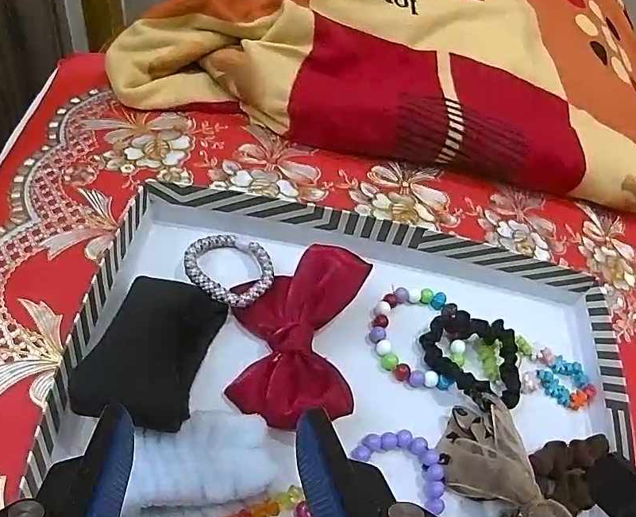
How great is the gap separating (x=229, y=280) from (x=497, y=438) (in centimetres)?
18.3

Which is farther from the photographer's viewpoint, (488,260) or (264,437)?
(488,260)

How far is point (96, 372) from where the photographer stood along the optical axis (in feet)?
0.612

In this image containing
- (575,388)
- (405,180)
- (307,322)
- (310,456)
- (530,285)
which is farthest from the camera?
(405,180)

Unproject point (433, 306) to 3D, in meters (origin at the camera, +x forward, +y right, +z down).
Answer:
(0.318, 0.077, 0.030)

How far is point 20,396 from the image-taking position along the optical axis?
0.742 feet

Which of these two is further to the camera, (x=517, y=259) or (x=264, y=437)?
(x=517, y=259)

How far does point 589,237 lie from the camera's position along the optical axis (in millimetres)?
412

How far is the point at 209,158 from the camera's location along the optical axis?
37.2 centimetres

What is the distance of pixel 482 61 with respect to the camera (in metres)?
0.423

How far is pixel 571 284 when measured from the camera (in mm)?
331

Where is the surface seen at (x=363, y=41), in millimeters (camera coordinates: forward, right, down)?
(419, 49, -198)

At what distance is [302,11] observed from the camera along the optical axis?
0.391 m

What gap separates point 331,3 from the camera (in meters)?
0.407

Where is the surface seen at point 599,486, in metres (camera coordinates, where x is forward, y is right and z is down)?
(0.141, 0.106, 0.075)

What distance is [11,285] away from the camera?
0.269 meters

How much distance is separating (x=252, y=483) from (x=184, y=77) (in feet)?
1.140

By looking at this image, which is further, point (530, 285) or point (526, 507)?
point (530, 285)

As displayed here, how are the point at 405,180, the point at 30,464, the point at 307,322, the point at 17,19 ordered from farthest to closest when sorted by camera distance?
the point at 17,19
the point at 405,180
the point at 307,322
the point at 30,464

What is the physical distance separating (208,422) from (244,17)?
1.138ft

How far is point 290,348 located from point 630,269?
0.351 metres

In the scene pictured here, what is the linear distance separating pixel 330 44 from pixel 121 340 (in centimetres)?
32.1

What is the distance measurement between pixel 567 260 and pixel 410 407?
0.215 m
